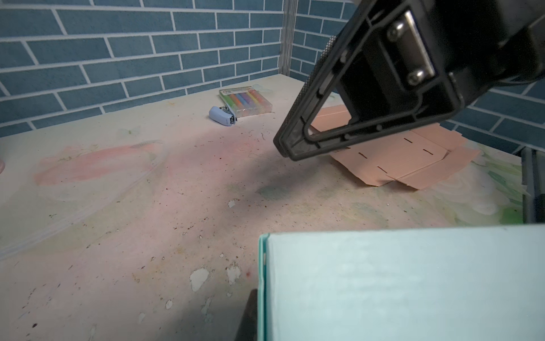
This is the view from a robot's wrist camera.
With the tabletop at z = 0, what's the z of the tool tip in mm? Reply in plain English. The tips are 104 mm up.
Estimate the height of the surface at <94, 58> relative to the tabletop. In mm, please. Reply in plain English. Its height is 95 mm.
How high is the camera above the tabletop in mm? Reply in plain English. It's 205 mm up.
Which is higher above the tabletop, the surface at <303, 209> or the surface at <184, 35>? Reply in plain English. It's the surface at <184, 35>.
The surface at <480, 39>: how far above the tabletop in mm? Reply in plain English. Its height is 198 mm.
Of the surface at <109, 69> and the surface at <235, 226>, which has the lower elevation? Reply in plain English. The surface at <235, 226> is lower.
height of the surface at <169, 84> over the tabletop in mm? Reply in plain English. It's 22 mm up.
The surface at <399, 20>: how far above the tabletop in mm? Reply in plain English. Its height is 202 mm.
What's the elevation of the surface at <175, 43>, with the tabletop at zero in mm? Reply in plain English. It's 110 mm up.
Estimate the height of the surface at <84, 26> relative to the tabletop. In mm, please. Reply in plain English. It's 147 mm up.
